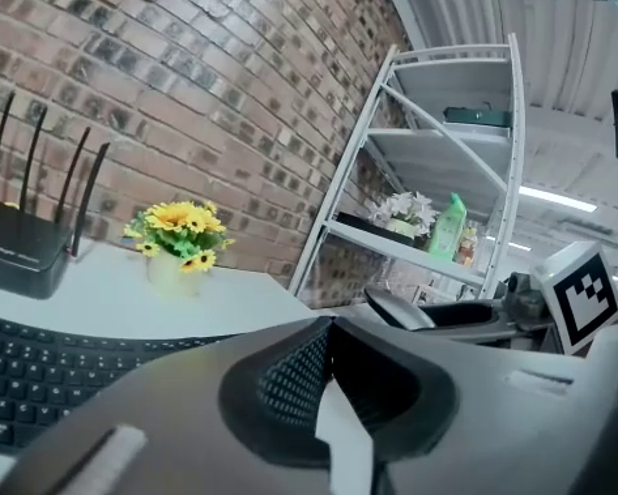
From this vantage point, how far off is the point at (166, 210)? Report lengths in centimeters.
The point at (166, 210) sits about 32 centimeters away.

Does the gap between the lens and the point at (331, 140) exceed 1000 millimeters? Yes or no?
No

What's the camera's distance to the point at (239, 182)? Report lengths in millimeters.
Approximately 526 millimeters.

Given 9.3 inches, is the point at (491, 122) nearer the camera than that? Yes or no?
No

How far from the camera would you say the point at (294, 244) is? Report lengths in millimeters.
Estimated at 753 millimeters.

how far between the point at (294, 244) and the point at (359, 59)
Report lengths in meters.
0.85 meters or so.

